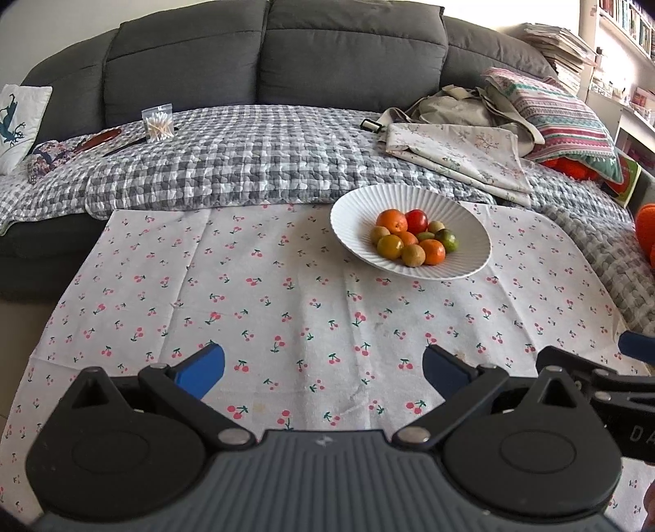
Prompt: Which is nearer in depth, the surface at (260, 341) or the surface at (348, 210)?
A) the surface at (260, 341)
B) the surface at (348, 210)
Response: A)

Prompt: What's the distance from my viewpoint to the surface at (528, 398)?
A) 22 centimeters
B) 4 centimeters
C) 12 centimeters
D) 6 centimeters
Response: D)

Prompt: Depth estimate for the surface at (213, 165), please.
A) 75 centimeters
B) 46 centimeters
Response: B)

Prompt: From where the camera is, is the surface at (410, 57) the more distant one compared to the surface at (232, 300)?
A) Yes
B) No
Response: A)

Prompt: Could you estimate how far the surface at (340, 181) is from the camera?
A) 47 centimeters
B) 27 centimeters
Response: A)

